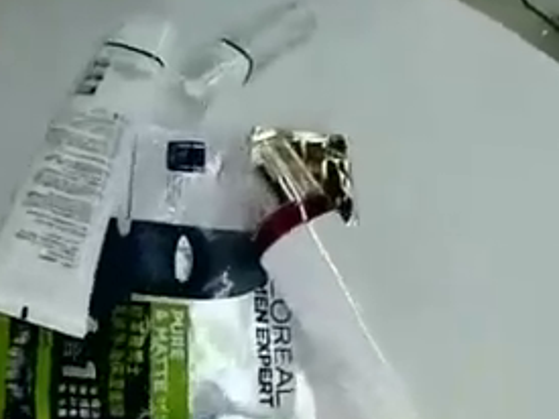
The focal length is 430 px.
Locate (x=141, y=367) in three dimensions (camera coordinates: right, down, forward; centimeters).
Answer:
(-6.3, 6.9, 17.6)

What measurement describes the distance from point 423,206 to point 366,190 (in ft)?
0.15

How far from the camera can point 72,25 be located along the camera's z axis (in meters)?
0.26

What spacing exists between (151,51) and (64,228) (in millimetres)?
114

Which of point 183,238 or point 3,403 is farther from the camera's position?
point 183,238

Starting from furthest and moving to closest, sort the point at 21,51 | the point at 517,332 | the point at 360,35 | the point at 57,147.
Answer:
the point at 360,35 → the point at 517,332 → the point at 21,51 → the point at 57,147

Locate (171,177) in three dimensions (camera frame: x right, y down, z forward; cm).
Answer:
(-5.9, -1.8, 22.8)

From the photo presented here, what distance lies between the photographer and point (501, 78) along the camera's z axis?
0.43 metres

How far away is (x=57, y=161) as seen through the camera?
0.19 meters

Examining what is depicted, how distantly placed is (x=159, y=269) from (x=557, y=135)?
0.46m

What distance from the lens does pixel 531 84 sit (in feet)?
1.51

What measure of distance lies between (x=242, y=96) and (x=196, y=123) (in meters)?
0.04

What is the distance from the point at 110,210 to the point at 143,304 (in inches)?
1.89

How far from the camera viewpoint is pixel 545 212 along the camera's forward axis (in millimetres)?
344

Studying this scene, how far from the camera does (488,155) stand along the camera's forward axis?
1.132ft

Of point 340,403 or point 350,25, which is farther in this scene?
point 350,25

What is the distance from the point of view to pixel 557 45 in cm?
260.7

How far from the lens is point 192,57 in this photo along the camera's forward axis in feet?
0.84

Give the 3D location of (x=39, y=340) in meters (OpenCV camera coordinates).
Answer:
(-0.110, 0.056, 0.166)

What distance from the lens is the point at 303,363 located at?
20.5cm

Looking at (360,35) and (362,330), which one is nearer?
(362,330)

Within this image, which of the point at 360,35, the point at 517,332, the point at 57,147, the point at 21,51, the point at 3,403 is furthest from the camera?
the point at 360,35

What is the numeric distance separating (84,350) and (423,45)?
1.285 ft
